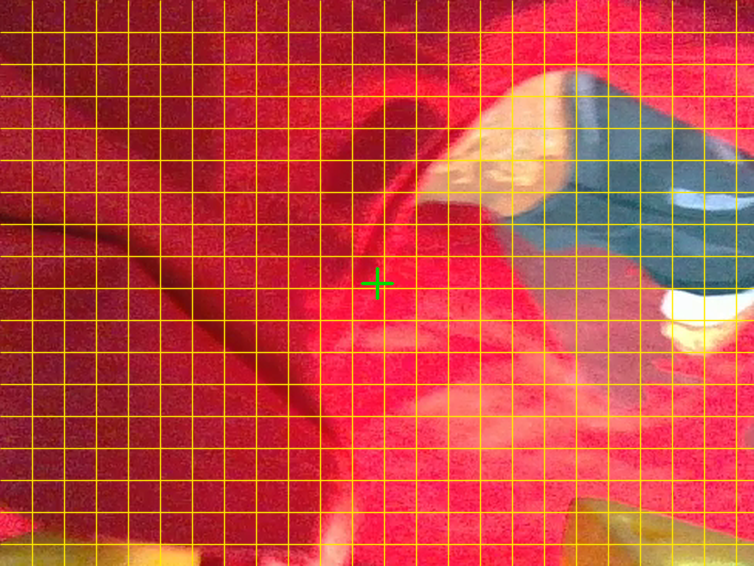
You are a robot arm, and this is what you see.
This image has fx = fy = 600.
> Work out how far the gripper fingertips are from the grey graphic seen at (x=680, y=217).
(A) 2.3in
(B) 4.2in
(B)
